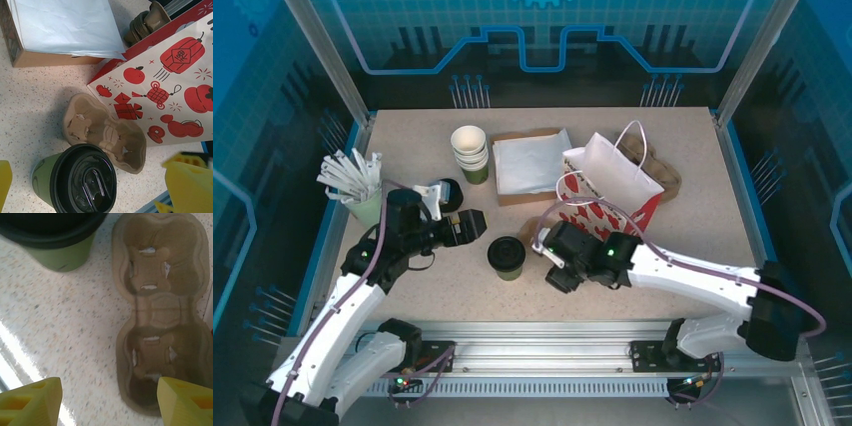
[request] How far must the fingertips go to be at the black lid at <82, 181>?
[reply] 4.1 in
